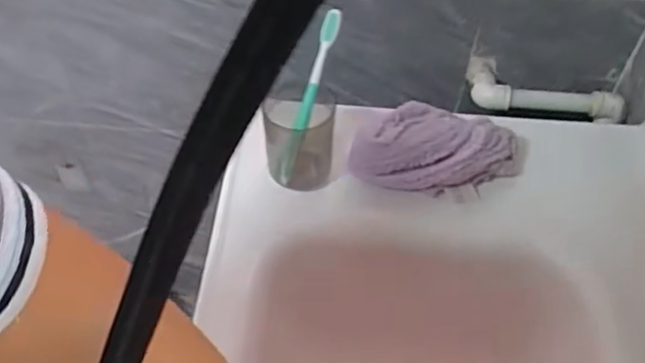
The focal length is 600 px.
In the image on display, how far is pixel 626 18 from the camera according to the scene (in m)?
0.805

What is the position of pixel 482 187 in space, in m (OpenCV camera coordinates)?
(0.179, 0.006, 0.674)

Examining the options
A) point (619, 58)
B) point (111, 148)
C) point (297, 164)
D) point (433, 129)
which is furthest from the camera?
point (111, 148)

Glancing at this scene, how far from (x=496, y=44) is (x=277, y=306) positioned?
19.58 inches

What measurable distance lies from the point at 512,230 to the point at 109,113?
73.6 cm

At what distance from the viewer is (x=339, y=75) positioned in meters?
0.973

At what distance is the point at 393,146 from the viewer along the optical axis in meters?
0.627

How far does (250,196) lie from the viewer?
2.186 ft

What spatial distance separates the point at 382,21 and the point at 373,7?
2.6cm

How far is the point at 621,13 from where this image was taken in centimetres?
79.8

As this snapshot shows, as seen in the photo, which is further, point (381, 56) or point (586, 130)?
point (381, 56)

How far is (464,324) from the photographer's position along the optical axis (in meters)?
0.641

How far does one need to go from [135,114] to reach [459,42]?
56.8 cm

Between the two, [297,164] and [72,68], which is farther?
[72,68]

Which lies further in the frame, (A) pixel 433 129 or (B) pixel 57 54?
(B) pixel 57 54

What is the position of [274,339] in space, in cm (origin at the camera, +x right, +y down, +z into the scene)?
(-5.2, 17.4, 66.4)

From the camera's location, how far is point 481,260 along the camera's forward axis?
65.0 cm

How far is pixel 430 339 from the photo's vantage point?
2.132ft

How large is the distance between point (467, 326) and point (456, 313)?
0.057ft

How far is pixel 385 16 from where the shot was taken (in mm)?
865

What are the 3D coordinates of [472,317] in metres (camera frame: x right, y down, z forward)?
(0.160, 0.145, 0.641)

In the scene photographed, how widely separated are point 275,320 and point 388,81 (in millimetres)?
467

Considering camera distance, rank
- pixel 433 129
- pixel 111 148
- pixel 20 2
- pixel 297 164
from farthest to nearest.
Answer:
1. pixel 111 148
2. pixel 20 2
3. pixel 297 164
4. pixel 433 129
